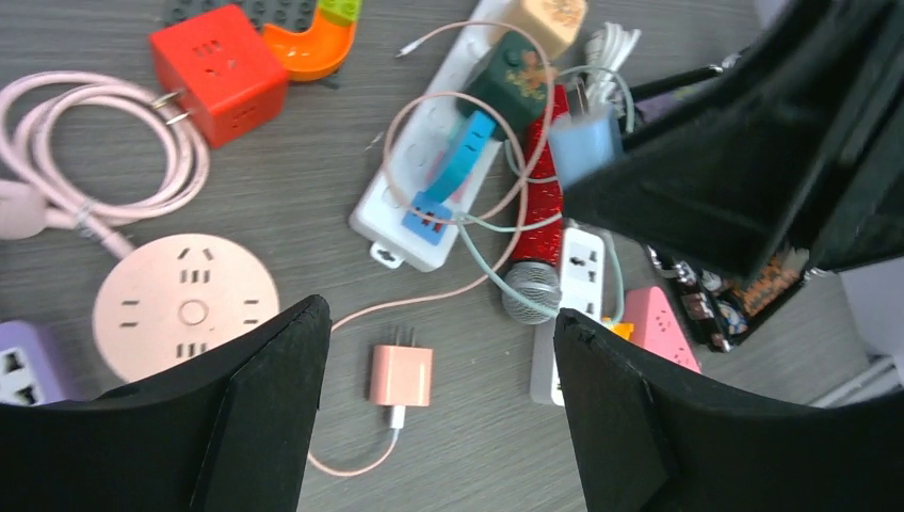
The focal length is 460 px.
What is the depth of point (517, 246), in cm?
40.2
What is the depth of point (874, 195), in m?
0.152
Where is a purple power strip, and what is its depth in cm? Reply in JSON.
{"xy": [32, 373], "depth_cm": 24.2}
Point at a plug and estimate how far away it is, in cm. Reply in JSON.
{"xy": [403, 362], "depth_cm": 33.6}
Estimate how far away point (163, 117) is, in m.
0.316
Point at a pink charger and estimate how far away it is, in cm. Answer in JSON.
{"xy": [657, 335], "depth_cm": 44.0}
